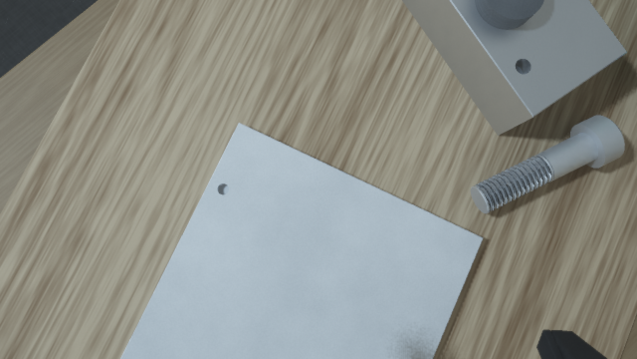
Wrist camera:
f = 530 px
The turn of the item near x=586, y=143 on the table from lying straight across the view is 26°.
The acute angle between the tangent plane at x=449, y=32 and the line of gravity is 0°.
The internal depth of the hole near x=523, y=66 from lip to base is 0.9 cm.
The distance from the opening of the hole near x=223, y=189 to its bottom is 0.4 cm.
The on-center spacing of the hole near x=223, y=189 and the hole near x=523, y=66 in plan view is 15.1 cm.
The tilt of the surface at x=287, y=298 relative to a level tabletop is 0°.
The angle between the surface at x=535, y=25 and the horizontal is 0°.
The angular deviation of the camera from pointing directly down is 8°.
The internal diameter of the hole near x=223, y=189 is 0.6 cm.
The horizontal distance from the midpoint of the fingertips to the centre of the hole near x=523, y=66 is 15.1 cm.
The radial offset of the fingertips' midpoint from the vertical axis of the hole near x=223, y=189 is 5.3 cm.
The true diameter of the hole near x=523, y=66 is 0.8 cm.
